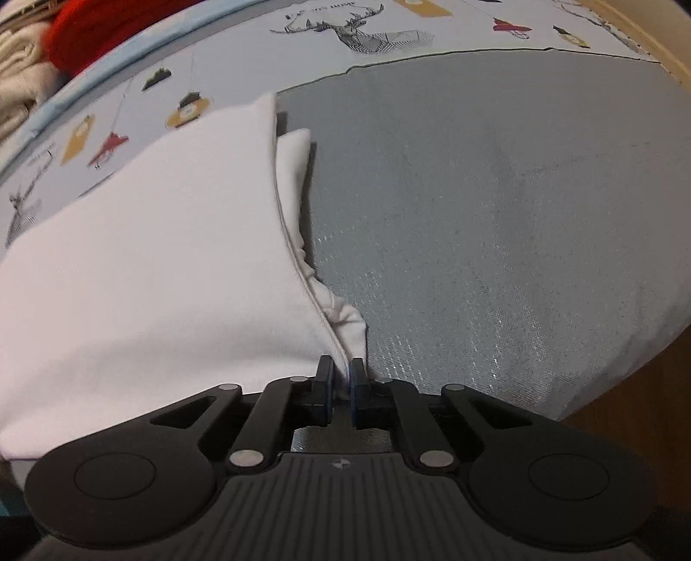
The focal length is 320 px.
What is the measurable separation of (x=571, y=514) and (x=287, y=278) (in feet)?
0.520

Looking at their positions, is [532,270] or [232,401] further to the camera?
[532,270]

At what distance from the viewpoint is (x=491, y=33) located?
1.019 ft

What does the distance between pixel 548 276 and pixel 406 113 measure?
0.599 ft

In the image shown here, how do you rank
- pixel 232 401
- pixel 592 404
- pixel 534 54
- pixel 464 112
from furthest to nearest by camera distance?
pixel 534 54 > pixel 464 112 > pixel 592 404 > pixel 232 401

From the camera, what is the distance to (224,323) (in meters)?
0.170

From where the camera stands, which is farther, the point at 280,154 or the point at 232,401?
the point at 280,154

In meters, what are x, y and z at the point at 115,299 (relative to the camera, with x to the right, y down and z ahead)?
(-0.156, 0.007, 0.185)

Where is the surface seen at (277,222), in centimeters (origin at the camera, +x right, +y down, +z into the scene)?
(-3.5, -3.7, 17.4)

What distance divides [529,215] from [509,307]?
0.247 ft

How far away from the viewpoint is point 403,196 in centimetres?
22.0

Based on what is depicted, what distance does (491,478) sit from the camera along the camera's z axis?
4.8cm

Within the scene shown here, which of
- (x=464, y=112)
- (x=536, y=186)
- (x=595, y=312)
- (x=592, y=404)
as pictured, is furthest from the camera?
(x=464, y=112)

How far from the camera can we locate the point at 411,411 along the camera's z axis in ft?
0.245

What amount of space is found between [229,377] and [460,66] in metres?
0.371

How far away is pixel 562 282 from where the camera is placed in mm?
179

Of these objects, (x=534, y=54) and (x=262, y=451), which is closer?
(x=262, y=451)

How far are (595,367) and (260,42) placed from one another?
540mm

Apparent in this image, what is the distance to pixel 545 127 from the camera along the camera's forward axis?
232 millimetres

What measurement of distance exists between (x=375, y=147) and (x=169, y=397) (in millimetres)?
232

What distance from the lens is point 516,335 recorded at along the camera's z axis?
0.172 m

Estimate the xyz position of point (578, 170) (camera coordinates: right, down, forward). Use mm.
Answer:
(205, -103, 211)

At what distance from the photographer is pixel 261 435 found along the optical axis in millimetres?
64
